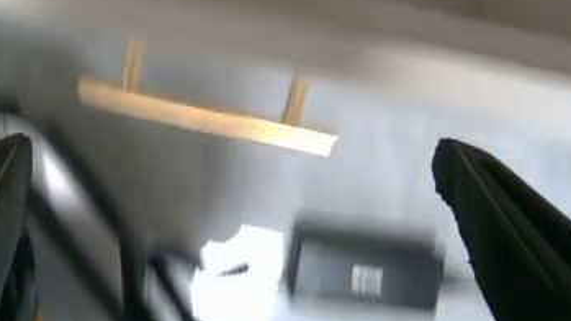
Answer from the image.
Estimate how far from the lens pixel [226, 308] is. Roughly is fine.
Roughly 31 inches from the viewpoint.

From the camera's point of view, how much farther is pixel [108, 53] than pixel [48, 269]? Roughly is fine.
About 8 inches further away.

Does pixel [458, 302] lie beyond 60 inches of the camera? (Y/N)
N

How far is pixel [332, 228] from where the picture was taken? Roughly is fine.
Approximately 31 inches.

Pixel [274, 320] is less than 70 inches from camera, true? (Y/N)
Y

What distance is pixel [537, 149] from the camera at? Roughly is fine.
Pixel [537, 149] sits about 31 inches away.

